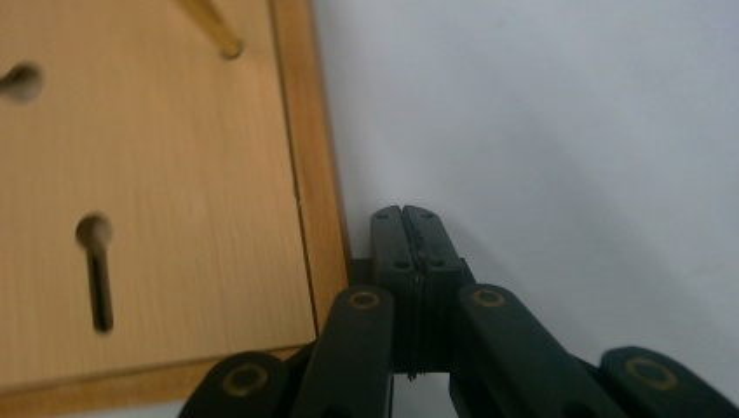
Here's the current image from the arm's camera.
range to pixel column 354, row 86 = 13 centimeters.
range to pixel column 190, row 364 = 11 centimeters.
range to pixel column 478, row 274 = 13 centimeters.
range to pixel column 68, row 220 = 12 centimeters.
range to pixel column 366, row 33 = 12 centimeters.
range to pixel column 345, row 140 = 12 centimeters.
